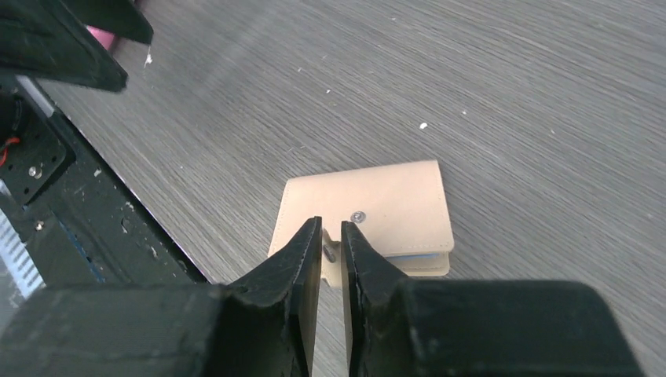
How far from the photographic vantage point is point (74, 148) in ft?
1.083

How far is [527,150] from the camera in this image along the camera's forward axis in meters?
0.219

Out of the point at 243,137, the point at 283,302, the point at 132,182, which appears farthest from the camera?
the point at 132,182

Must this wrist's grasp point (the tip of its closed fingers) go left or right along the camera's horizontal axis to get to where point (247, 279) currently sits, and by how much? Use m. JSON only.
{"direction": "left", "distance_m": 0.018}

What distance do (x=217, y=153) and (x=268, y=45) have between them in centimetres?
10.5

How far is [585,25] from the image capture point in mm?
229

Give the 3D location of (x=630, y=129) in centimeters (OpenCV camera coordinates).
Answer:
(18.1, -3.7, 20.6)

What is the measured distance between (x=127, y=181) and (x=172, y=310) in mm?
321

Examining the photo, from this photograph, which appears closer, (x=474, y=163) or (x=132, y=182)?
(x=474, y=163)

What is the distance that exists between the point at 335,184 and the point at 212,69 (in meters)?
0.175

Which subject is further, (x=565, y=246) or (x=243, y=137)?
(x=243, y=137)

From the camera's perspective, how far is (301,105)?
273mm

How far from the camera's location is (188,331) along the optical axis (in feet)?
0.102

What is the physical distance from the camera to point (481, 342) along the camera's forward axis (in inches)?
1.20

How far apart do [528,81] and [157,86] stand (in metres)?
0.316

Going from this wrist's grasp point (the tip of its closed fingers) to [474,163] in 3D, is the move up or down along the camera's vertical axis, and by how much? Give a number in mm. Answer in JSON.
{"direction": "up", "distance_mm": 34}

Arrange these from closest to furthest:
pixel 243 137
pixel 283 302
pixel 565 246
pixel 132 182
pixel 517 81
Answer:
pixel 283 302
pixel 565 246
pixel 517 81
pixel 243 137
pixel 132 182

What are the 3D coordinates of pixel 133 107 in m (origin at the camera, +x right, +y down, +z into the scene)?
(-0.193, -0.079, 0.323)

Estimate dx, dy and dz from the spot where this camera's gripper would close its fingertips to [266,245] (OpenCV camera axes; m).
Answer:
(-0.048, 0.024, 0.102)

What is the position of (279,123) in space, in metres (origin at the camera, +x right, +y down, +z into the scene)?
(-0.045, -0.053, 0.274)

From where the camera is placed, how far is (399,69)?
258 millimetres

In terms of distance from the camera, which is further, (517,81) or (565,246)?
(517,81)

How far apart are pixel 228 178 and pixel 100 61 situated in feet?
0.404

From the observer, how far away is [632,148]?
204mm

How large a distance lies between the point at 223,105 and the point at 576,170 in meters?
0.268

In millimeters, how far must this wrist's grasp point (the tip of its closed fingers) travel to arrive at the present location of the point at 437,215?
73

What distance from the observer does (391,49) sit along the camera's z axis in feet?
0.865
